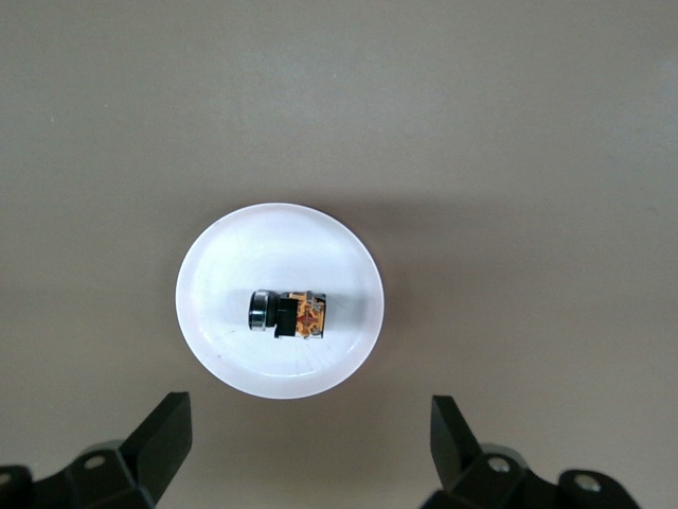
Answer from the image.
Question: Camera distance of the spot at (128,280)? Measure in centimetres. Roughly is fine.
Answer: 38 centimetres

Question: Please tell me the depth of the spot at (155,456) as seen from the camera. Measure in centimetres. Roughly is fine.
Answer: 12 centimetres

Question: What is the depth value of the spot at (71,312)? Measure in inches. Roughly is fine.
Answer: 15 inches

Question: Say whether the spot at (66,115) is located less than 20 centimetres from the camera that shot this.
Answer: No

